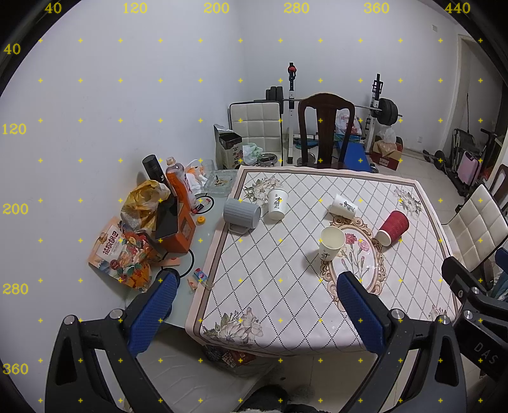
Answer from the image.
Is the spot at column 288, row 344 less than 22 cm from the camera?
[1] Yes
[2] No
[2] No
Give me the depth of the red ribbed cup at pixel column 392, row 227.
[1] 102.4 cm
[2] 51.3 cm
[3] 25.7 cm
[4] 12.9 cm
[2] 51.3 cm
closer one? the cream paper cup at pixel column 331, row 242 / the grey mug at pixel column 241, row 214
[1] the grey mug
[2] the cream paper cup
[2] the cream paper cup
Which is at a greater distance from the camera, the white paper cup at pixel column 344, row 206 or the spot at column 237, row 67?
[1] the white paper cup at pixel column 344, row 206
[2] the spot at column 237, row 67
[2] the spot at column 237, row 67
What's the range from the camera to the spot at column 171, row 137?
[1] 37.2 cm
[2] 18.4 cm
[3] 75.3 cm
[3] 75.3 cm
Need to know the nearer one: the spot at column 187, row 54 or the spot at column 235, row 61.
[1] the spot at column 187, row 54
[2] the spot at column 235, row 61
[1] the spot at column 187, row 54
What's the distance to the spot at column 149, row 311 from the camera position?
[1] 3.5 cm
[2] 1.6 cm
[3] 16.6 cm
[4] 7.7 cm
[4] 7.7 cm
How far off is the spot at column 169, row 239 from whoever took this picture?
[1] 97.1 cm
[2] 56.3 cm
[2] 56.3 cm
